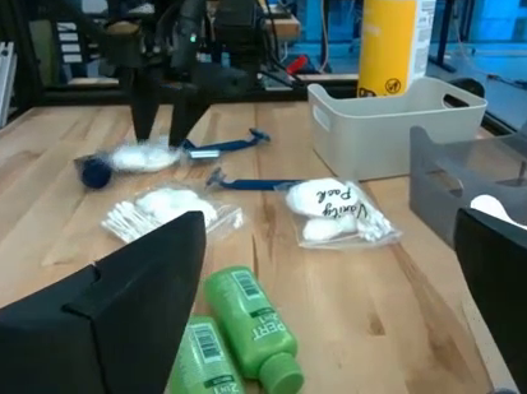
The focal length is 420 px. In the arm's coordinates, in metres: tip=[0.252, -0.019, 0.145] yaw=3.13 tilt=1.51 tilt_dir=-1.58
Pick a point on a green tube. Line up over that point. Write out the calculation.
Green tube: at (255, 329)
Where the gripper would land: below the image
Offset right in the image ≈ -0.040 m
Offset up in the image ≈ 0.097 m
Image right, in the arm's axes = (cos(yaw), sin(yaw)) = (cos(3.13), sin(3.13)) = (-1.000, 0.012)
Image up, in the arm's axes = (-sin(yaw), cos(yaw)) = (-0.012, -1.000)
Move = offset right × image right + offset up × image up = -0.040 × (-1.000, 0.012) + 0.097 × (-0.012, -1.000) = (0.039, -0.097) m
Target = tip + move = (0.252, -0.019) + (0.039, -0.097) = (0.291, -0.116) m
Distance to move = √(0.039² + (-0.097)²) = 0.105 m
Lined up before the move (within 0.02 m)? 0.105 ≥ 0.02, so no
